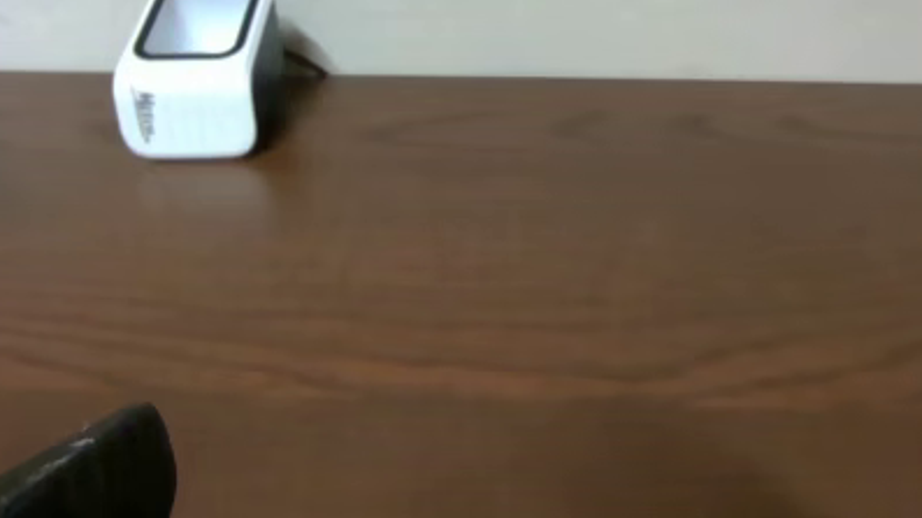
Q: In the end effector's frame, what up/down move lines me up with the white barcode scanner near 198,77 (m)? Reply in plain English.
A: The up/down offset of the white barcode scanner near 198,77 from the tool axis, in the gripper's own frame, is 0.06 meters down.
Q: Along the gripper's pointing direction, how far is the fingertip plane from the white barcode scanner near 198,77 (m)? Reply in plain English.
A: The forward offset of the white barcode scanner near 198,77 from the gripper's fingertips along the gripper's pointing direction is 0.38 meters.
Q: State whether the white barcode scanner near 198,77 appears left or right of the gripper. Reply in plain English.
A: To grasp the white barcode scanner near 198,77, the jaws have to slide left.
